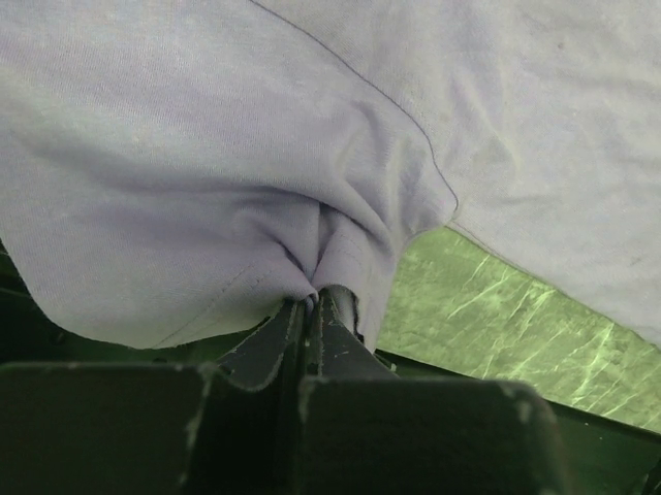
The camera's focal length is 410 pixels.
The depth of the surface at <477, 89> is 0.179 meters.
The depth of the surface at <542, 250> is 0.225 meters.
The depth of the surface at <437, 467> is 0.029 meters.
